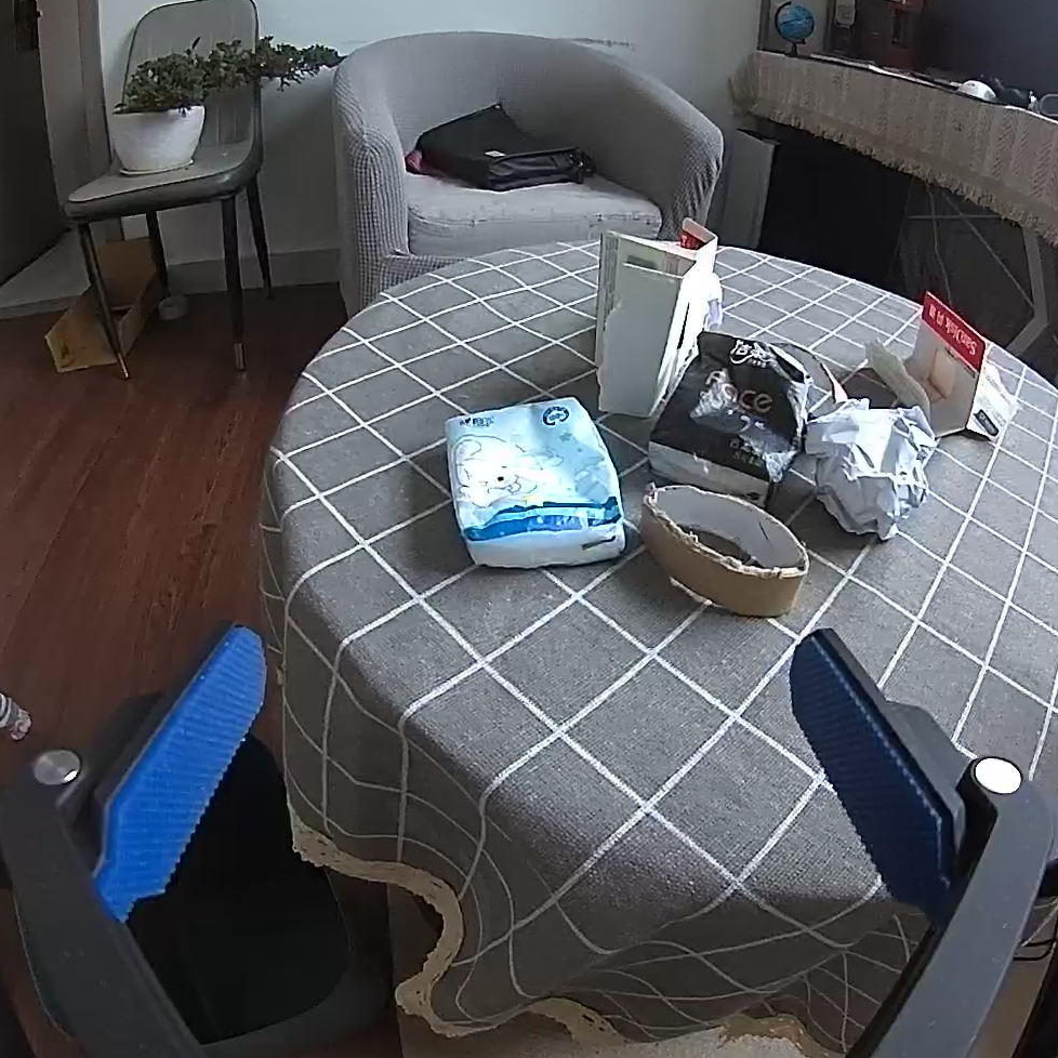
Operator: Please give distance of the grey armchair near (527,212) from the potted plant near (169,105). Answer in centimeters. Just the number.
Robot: 75.9
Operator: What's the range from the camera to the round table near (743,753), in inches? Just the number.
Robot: 6.5
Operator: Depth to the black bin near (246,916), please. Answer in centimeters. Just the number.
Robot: 48.2
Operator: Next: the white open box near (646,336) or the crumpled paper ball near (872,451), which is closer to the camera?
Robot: crumpled paper ball
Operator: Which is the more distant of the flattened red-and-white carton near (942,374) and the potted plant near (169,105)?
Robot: potted plant
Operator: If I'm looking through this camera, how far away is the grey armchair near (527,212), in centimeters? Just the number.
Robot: 112.2
